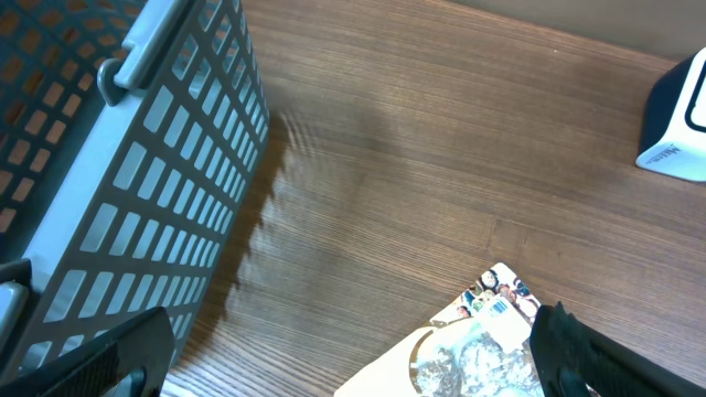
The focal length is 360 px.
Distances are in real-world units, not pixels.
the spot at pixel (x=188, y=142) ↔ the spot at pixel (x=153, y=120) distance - 4 centimetres
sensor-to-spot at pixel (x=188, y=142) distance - 25 centimetres
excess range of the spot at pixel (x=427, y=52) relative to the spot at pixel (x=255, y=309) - 8 centimetres
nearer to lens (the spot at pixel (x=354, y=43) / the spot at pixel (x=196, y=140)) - the spot at pixel (x=196, y=140)
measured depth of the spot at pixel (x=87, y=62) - 42 centimetres
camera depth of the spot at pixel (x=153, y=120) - 20 centimetres
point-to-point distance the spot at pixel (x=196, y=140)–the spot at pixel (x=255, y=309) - 22 centimetres
